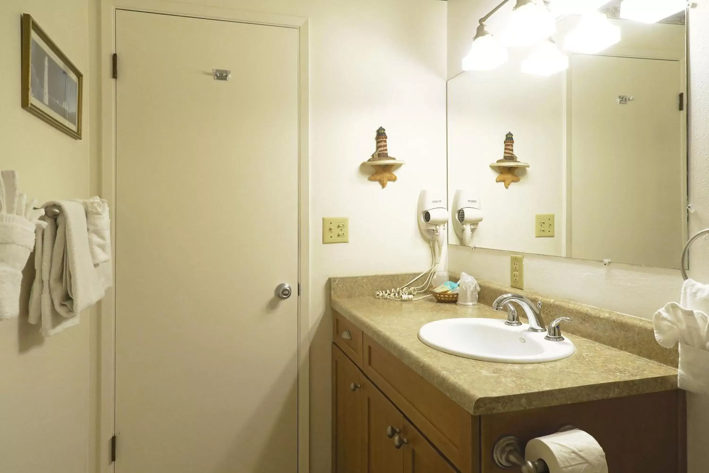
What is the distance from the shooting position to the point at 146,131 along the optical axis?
166 centimetres

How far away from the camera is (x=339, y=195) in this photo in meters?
1.88

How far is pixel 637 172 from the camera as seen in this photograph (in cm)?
112

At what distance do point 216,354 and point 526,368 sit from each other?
4.08 feet

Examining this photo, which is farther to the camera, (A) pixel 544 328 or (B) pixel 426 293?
(B) pixel 426 293

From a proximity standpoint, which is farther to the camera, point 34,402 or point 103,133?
point 103,133

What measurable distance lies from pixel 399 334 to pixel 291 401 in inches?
31.7

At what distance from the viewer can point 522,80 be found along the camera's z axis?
5.18 ft

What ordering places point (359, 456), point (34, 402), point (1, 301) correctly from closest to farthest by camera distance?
1. point (1, 301)
2. point (34, 402)
3. point (359, 456)

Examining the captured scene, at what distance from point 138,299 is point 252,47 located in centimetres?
112

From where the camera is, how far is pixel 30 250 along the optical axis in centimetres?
82

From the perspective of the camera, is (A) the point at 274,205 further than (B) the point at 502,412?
Yes

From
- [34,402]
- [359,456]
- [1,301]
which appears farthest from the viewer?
[359,456]

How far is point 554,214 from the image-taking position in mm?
1419

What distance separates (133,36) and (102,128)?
38 centimetres

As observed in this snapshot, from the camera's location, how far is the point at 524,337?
4.10 ft

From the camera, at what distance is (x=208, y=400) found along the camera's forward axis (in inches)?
68.1

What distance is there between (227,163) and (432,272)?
1040 mm

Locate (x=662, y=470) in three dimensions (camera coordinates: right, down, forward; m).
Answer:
(0.71, 0.54, 0.97)

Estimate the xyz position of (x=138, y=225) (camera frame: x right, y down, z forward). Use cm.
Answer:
(-85, -4, 166)

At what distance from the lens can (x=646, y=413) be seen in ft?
3.10

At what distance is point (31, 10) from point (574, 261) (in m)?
1.67

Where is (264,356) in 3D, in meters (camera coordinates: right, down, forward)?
(-0.38, 0.51, 1.79)
